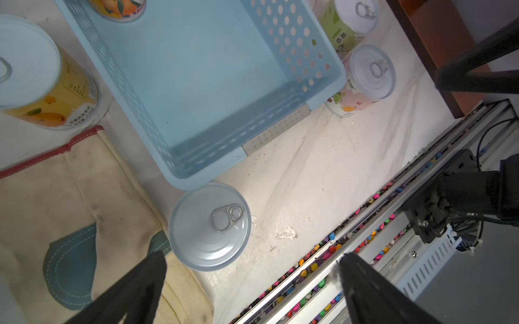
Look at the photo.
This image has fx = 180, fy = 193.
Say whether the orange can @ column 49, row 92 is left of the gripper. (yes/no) yes
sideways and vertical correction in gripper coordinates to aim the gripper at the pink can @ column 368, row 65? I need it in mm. 154 millimetres to the right and 83 millimetres up
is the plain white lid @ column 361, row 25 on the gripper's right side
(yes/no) yes
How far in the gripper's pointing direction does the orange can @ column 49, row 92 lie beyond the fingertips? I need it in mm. 96 millimetres
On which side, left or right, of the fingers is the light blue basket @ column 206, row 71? left
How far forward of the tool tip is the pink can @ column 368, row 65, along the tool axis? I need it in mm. 211 millimetres
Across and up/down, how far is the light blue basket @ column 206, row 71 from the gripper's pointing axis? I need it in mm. 66 millimetres to the left and 76 millimetres up
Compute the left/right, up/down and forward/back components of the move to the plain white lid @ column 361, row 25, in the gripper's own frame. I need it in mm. 147 millimetres to the right, 130 millimetres up and 242 millimetres forward
